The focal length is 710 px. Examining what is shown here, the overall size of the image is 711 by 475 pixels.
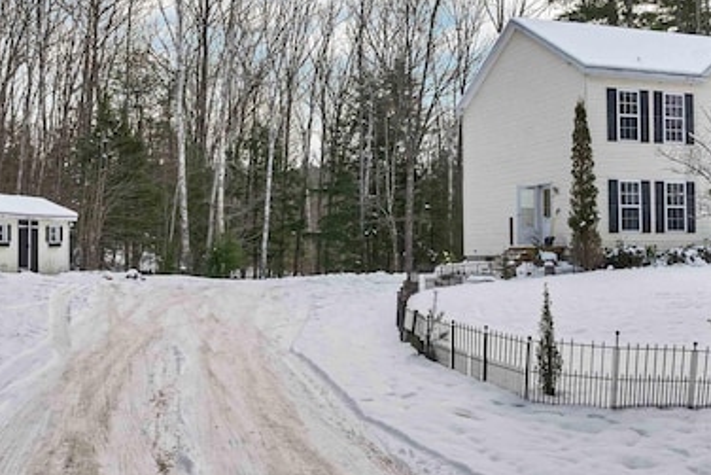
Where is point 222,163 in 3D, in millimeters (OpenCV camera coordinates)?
(-5146, -2865, 27730)

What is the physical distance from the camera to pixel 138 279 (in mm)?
22990

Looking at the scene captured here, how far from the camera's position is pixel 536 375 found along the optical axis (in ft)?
30.6

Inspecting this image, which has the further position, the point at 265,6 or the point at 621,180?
the point at 265,6

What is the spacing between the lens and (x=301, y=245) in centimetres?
3957

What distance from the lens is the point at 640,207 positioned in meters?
21.6

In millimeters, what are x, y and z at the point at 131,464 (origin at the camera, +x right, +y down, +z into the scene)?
(-1986, 2014, 6420)

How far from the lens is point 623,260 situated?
803 inches

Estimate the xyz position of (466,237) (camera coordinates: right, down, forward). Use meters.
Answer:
(4.09, -0.01, 26.14)

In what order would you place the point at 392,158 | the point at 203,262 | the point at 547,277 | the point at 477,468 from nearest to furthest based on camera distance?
the point at 477,468
the point at 547,277
the point at 203,262
the point at 392,158

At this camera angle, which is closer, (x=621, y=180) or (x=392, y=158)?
(x=621, y=180)

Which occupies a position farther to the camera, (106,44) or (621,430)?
(106,44)

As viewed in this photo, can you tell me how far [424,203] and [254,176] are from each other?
9.00 metres

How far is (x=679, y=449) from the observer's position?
6966mm

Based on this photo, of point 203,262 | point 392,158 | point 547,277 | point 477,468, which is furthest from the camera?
point 392,158

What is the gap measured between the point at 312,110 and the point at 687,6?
64.9 ft

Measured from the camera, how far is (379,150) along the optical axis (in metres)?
36.8

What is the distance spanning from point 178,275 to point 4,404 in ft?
58.3

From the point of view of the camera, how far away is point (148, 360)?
11.1 meters

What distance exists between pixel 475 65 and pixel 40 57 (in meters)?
19.7

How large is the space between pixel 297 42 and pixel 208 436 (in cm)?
2828

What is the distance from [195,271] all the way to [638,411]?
2494 cm

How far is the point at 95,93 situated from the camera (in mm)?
31065
